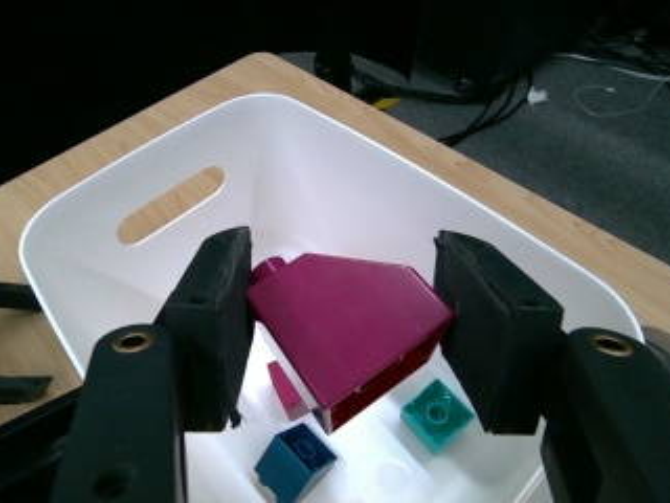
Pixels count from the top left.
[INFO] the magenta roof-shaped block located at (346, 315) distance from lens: 9 centimeters
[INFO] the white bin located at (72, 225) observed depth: 25 centimeters
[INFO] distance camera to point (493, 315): 8 centimeters
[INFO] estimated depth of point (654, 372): 7 centimeters
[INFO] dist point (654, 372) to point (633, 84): 197 centimeters
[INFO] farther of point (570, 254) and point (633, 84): Point (633, 84)
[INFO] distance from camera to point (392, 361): 9 centimeters
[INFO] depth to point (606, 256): 39 centimeters
